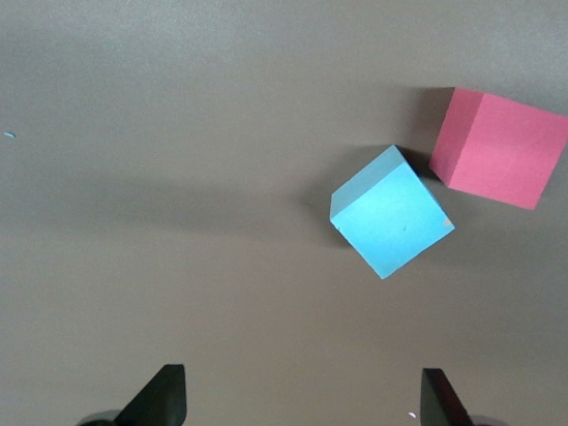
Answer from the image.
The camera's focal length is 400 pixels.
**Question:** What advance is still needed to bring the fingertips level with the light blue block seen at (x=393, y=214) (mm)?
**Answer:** approximately 105 millimeters

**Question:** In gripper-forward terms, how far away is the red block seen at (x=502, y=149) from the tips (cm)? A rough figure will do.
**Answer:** approximately 9 centimeters

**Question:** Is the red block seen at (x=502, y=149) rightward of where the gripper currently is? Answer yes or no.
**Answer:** yes

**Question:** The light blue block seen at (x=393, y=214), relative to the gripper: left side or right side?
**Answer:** right

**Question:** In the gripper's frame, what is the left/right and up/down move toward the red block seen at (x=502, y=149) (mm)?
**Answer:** 115 millimeters right and 108 millimeters up

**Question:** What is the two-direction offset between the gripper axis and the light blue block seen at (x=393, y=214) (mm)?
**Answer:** 52 millimeters right and 67 millimeters up

